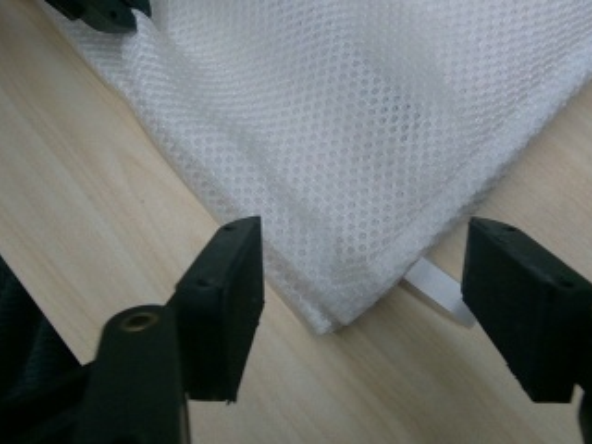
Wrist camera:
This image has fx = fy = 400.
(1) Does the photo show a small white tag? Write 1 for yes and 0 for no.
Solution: 1
